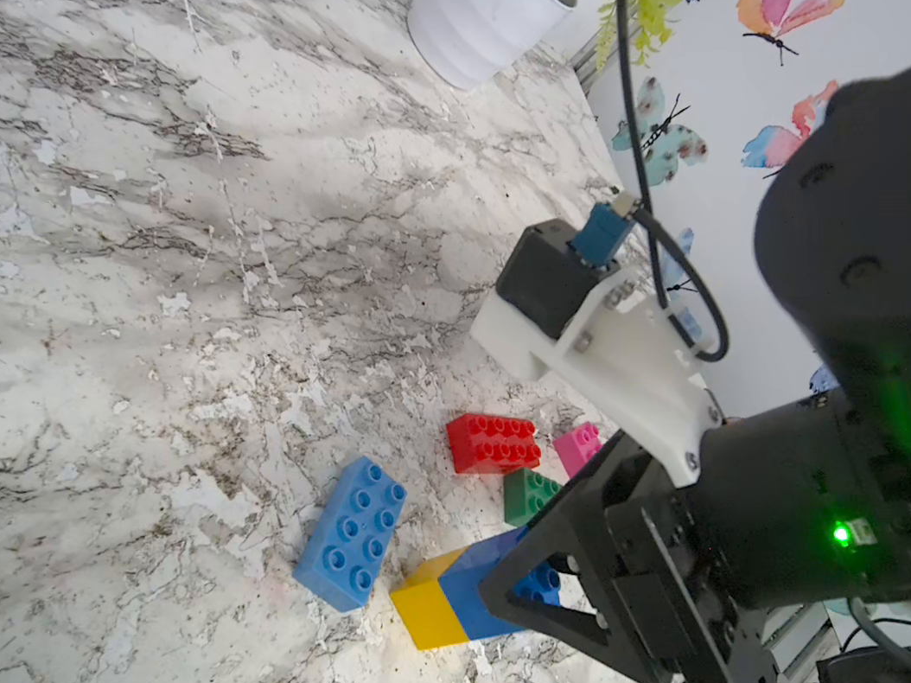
(1) Which 3D move takes the short blue brick at (x=348, y=544) to the yellow brick at (x=423, y=605), stated as camera left/right, up/down and forward/back distances?
a) 3.5 cm left, 3.0 cm up, 1.0 cm forward
b) 3.5 cm left, 3.0 cm down, 1.0 cm forward
c) 3.5 cm right, 3.0 cm up, 1.0 cm forward
d) 3.5 cm right, 3.0 cm down, 1.0 cm forward
Solution: d)
(2) width of the short blue brick at (x=348, y=544) less than 7 cm?
a) No
b) Yes
Solution: b)
